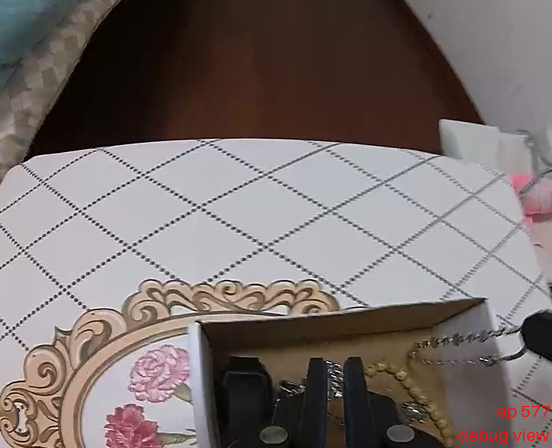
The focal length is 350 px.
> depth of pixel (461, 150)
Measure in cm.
68.6 cm or so.
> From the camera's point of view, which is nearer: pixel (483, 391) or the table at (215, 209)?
Pixel (483, 391) is closer to the camera.
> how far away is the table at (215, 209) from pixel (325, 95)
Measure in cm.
Best guess: 86.3 cm.
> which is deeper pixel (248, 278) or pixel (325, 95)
Pixel (325, 95) is deeper.
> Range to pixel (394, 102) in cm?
I'd say 105.0 cm.
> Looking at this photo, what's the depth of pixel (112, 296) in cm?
I'd estimate 22.4 cm.
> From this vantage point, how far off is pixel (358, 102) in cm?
Estimated at 101.8 cm.
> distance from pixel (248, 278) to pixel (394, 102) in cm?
Around 100.9 cm, point to point.
